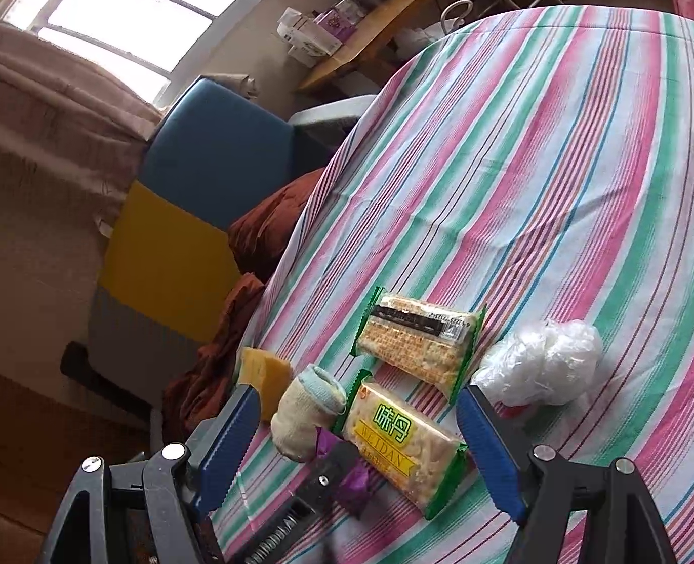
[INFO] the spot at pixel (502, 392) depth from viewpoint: 12.8 cm
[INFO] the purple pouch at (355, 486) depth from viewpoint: 17.3 cm
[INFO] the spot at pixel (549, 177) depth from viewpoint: 18.2 cm
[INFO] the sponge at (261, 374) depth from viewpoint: 30.8 cm
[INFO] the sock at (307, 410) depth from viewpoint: 21.5 cm
